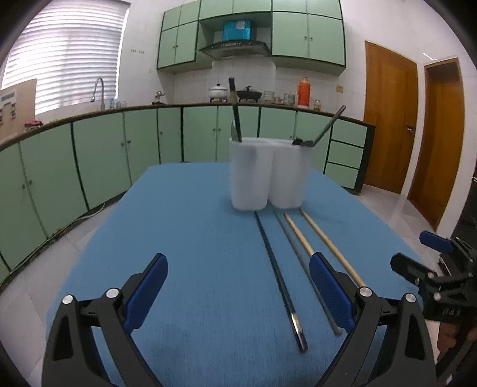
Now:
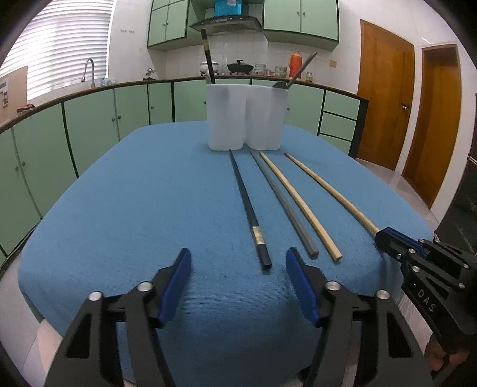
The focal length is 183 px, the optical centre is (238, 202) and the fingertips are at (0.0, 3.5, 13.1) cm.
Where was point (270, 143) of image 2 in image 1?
[294, 202]
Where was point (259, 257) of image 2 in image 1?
[298, 342]
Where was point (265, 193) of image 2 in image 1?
[296, 270]
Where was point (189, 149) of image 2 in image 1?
[210, 204]
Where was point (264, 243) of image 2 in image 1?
[302, 330]
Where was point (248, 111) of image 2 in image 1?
[274, 170]
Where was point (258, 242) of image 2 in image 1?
[296, 331]
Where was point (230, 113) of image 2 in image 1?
[256, 174]
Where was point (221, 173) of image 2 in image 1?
[252, 245]
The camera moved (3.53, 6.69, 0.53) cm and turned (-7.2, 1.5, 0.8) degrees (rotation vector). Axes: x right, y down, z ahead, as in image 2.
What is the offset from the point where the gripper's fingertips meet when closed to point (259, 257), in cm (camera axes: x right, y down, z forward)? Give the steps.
Same point in image 1: (298, 342)
Lens distortion: too large to triangulate
Depth: about 13.5 cm
Right of the camera: about 1.6 cm
Down from the camera: about 4.2 cm
From the fingertips = (right, down, depth) - fingertips = (1.6, 4.2, 13.5) - (0.0, 3.5, 13.1) = (1.6, 0.7, 0.4) cm
Would closing now pinch that exact spot? yes
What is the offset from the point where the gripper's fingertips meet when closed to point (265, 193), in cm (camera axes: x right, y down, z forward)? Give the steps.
Same point in image 1: (296, 270)
Lens distortion: too large to triangulate
Depth: about 21.2 cm
Right of the camera = (x - centre x) * depth / focal length = (265 - 238) * 21.2 / 183 = 3.1 cm
Down from the camera = (y - centre y) * depth / focal length = (193 - 202) * 21.2 / 183 = -1.0 cm
From the fingertips = (right, down, depth) - fingertips = (3.1, -1.0, 21.2) - (0.0, 3.5, 13.1) = (3.1, -4.5, 8.1) cm
Would closing now pinch that exact spot? no
